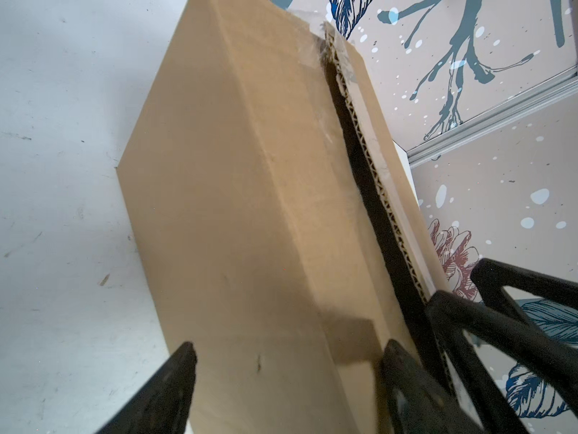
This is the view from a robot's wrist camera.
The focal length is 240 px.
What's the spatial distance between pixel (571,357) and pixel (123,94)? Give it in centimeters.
It comes to 31.2cm.
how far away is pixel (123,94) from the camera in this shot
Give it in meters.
Roughly 0.217m from the viewpoint.
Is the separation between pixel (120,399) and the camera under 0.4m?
Yes
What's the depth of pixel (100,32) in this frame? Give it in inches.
Pixel (100,32) sits about 8.6in away.
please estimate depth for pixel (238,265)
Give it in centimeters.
Close to 10.5cm.
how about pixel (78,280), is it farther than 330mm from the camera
No
